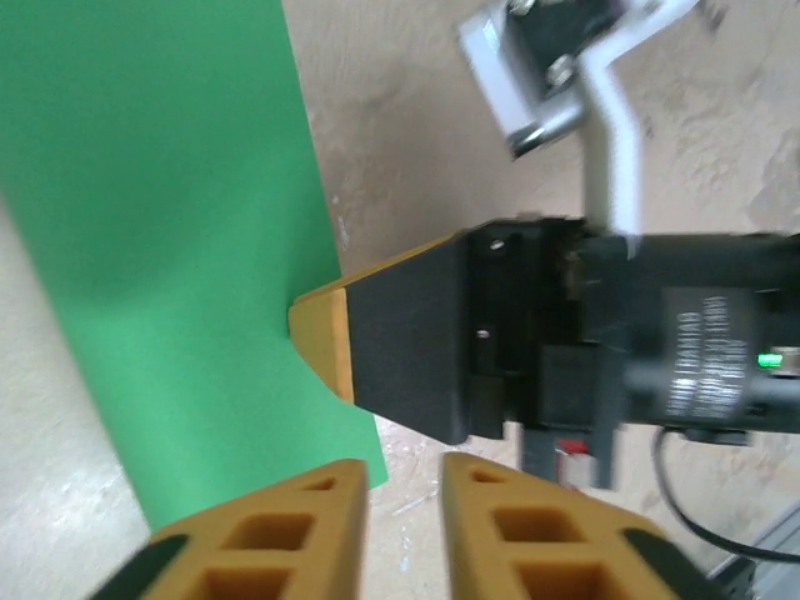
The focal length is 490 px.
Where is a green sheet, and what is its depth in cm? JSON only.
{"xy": [159, 178], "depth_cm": 14.3}
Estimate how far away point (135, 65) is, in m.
0.134
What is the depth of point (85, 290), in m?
0.140
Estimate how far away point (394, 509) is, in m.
0.220
